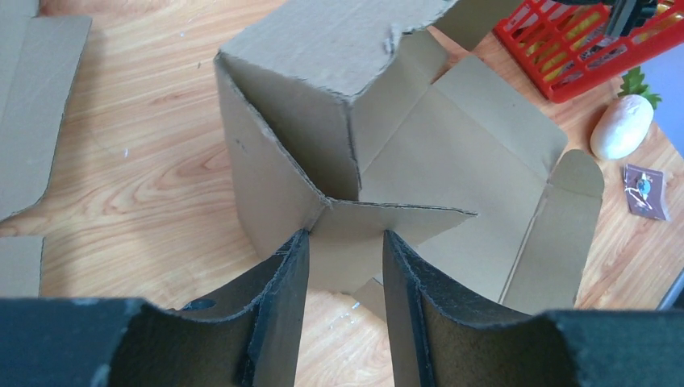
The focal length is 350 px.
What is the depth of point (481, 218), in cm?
36.0
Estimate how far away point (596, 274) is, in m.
0.394
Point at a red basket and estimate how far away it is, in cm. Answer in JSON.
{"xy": [571, 58], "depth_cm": 40.6}
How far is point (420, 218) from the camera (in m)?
0.141
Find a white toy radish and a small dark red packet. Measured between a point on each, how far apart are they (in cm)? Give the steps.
White toy radish: pixel (620, 131), depth ≈ 43.3 cm
Small dark red packet: pixel (644, 181), depth ≈ 47.6 cm
Gap in the image plane ≈ 9.1 cm
Depth gap = 47.6 - 43.3 = 4.3 cm
Total distance = sqrt(gap in the image plane^2 + depth gap^2) = sqrt(9.1^2 + 4.3^2) = 10.1 cm
